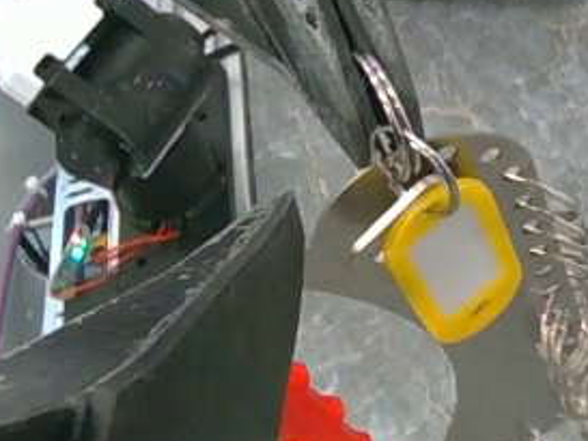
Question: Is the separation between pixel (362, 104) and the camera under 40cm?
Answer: yes

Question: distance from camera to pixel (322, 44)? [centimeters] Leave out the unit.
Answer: 15.1

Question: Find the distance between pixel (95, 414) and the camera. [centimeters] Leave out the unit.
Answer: 7.4

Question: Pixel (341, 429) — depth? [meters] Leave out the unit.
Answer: 0.221

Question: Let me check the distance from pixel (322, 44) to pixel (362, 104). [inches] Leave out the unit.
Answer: 0.5

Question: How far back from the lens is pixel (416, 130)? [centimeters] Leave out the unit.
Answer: 15.4

